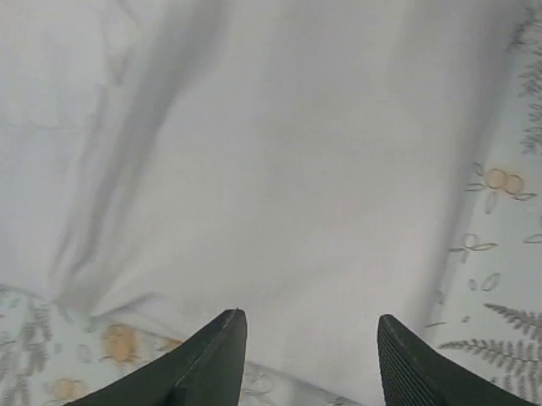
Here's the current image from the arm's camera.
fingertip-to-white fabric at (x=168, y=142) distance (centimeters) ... 15.2
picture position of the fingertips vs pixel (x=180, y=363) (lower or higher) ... higher
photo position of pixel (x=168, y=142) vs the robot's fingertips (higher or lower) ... higher
